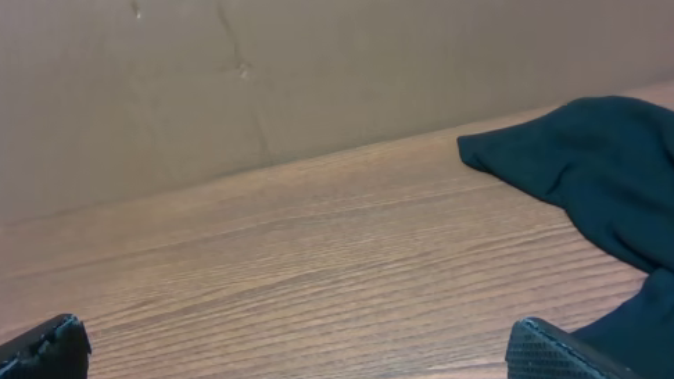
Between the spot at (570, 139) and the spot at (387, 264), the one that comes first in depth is the spot at (387, 264).
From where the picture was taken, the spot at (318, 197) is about 533 millimetres away.
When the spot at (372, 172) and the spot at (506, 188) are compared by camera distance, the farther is the spot at (372, 172).
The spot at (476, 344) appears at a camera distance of 311 millimetres.
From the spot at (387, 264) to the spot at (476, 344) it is 109 millimetres.
